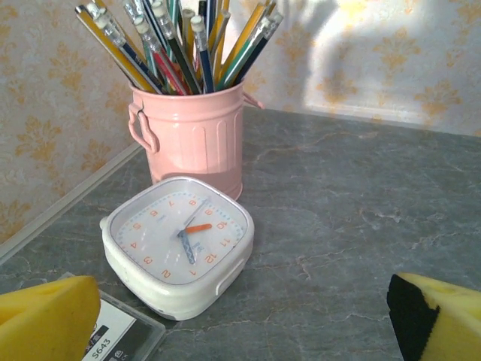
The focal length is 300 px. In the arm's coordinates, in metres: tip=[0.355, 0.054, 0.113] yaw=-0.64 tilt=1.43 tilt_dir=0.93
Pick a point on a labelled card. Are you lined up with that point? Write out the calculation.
Labelled card: at (113, 337)
Spot straight below the gripper: below the picture
Error right in the picture ≈ -0.072 m
Error up in the picture ≈ 0.033 m
Picture right, in the arm's axes = (cos(yaw), sin(yaw)) = (cos(-0.64), sin(-0.64)) = (0.802, -0.597)
Picture up, in the arm's axes = (-sin(yaw), cos(yaw)) = (0.597, 0.802)
Move = error right * picture right + error up * picture up = -0.072 * (0.802, -0.597) + 0.033 * (0.597, 0.802) = (-0.038, 0.069) m
Goal = tip + move = (0.355, 0.054) + (-0.038, 0.069) = (0.317, 0.123) m
Length of the move = sqrt((-0.038)^2 + 0.069^2) = 0.079 m
Lined up (within 0.02 m)? 0.079 >= 0.02, so no
